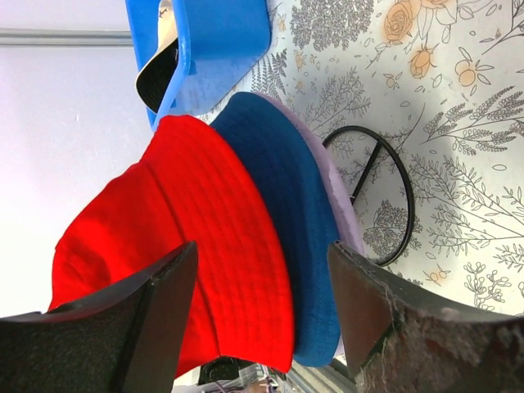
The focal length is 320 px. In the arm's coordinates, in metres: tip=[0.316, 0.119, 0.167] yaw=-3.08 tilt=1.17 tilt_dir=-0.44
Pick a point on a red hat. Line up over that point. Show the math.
Red hat: pixel (190, 190)
Going straight down, the gripper lands at: (478, 184)
Error right in the picture ≈ -0.064 m
Error up in the picture ≈ 0.006 m
Picture right, in the arm's axes = (cos(yaw), sin(yaw)) = (cos(-3.08), sin(-3.08)) = (-0.998, -0.062)
Picture up, in the arm's axes = (-sin(yaw), cos(yaw)) = (0.062, -0.998)
Move = error right × picture right + error up × picture up = -0.064 × (-0.998, -0.062) + 0.006 × (0.062, -0.998) = (0.064, -0.002) m
Goal = tip + move = (0.316, 0.119) + (0.064, -0.002) = (0.380, 0.117) m
Length of the move = √(0.064² + (-0.002)²) = 0.064 m
Lined up before the move (within 0.02 m)? 0.064 ≥ 0.02, so no
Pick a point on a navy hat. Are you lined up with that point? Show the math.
Navy hat: pixel (272, 149)
Going straight down, the gripper lands at: (478, 184)
Error right in the picture ≈ -0.061 m
Error up in the picture ≈ 0.025 m
Picture right, in the arm's axes = (cos(yaw), sin(yaw)) = (cos(-3.08), sin(-3.08)) = (-0.998, -0.062)
Picture up, in the arm's axes = (-sin(yaw), cos(yaw)) = (0.062, -0.998)
Move = error right × picture right + error up × picture up = -0.061 × (-0.998, -0.062) + 0.025 × (0.062, -0.998) = (0.062, -0.021) m
Goal = tip + move = (0.316, 0.119) + (0.062, -0.021) = (0.378, 0.098) m
Length of the move = √(0.062² + (-0.021)²) = 0.065 m
Lined up (within 0.02 m)? 0.065 ≥ 0.02, so no
